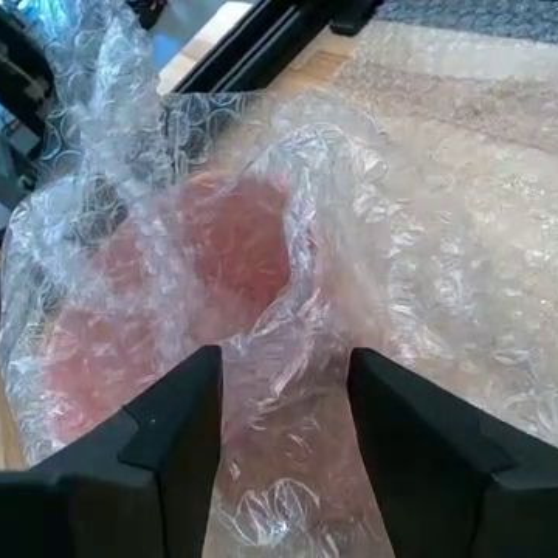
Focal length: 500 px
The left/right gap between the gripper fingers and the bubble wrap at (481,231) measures 84mm to the right.
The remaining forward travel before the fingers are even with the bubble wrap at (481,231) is 100mm.
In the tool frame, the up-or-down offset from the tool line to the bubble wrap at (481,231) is 6mm up.
